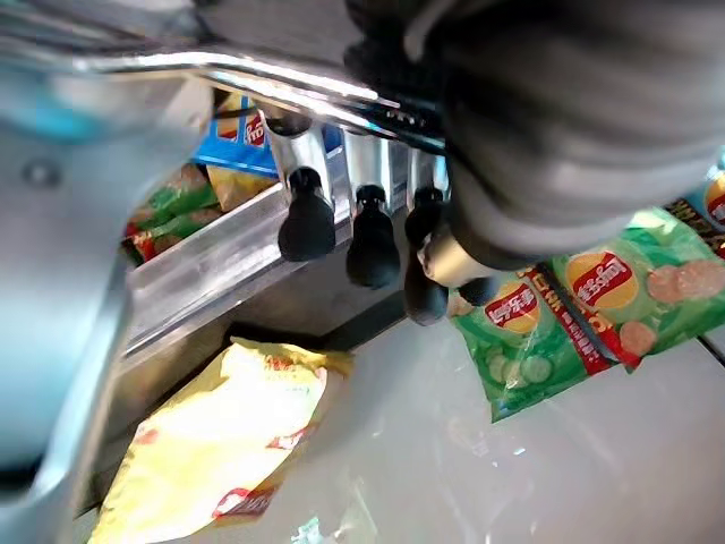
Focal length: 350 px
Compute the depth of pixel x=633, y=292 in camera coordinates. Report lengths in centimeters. Its depth is about 36.8 cm.
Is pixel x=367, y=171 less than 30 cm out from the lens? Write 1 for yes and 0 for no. 1
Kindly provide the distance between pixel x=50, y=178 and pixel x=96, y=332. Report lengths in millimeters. About 28 mm.
